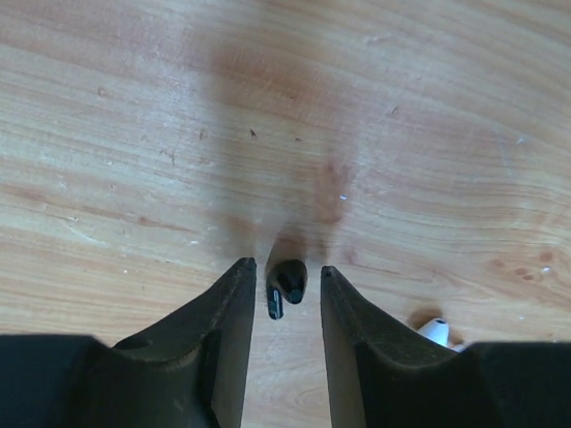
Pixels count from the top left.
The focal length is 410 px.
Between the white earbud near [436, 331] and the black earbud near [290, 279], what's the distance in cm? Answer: about 6.8 cm
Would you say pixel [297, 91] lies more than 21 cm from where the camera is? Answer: no
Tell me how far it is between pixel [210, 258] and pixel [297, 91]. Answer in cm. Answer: about 7.0 cm
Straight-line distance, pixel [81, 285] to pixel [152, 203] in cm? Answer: about 5.2 cm
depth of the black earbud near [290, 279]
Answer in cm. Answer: about 15.0 cm
